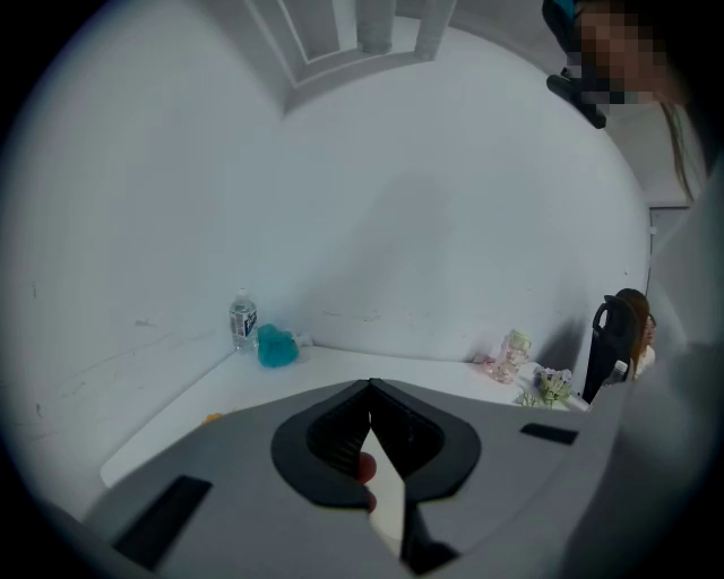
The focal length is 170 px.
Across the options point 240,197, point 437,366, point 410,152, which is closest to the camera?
point 240,197

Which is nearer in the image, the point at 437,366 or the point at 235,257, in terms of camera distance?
the point at 235,257

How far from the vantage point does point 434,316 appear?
53.1 cm

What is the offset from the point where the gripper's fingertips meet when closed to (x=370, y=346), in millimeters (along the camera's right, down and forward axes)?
(8, 141, 450)

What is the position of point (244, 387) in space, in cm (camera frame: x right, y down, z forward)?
(-28.1, 22.8, 31.5)

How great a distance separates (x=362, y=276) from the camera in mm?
515

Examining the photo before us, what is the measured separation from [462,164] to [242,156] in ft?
2.12

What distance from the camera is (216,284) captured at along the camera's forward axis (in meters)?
0.35

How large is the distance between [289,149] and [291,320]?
1.897ft

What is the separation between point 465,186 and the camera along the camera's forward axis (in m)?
0.44

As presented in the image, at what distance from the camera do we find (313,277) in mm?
521

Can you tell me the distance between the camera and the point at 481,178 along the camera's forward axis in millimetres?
433

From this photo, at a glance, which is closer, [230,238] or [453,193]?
[230,238]

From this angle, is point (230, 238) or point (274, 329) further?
point (274, 329)

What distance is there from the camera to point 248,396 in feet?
0.96

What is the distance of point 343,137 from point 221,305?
61.1cm

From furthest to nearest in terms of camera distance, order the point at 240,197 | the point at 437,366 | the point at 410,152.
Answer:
the point at 437,366 > the point at 410,152 > the point at 240,197

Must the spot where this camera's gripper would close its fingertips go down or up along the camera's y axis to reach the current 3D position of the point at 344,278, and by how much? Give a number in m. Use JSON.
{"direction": "up", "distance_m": 0.086}

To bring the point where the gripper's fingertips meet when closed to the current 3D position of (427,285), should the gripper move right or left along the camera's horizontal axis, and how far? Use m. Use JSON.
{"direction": "right", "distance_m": 0.182}

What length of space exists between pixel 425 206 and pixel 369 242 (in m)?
0.20

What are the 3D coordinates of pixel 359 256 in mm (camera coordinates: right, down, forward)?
(-20, -99, 503)

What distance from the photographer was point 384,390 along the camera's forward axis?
0.09m

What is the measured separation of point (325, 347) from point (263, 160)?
650 millimetres

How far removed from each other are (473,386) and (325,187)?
74.9 cm

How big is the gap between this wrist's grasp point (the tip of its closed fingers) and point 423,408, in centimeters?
4.7

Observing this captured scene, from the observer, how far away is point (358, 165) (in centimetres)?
44.8

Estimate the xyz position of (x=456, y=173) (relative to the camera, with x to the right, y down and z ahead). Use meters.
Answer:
(0.284, -0.363, 0.437)
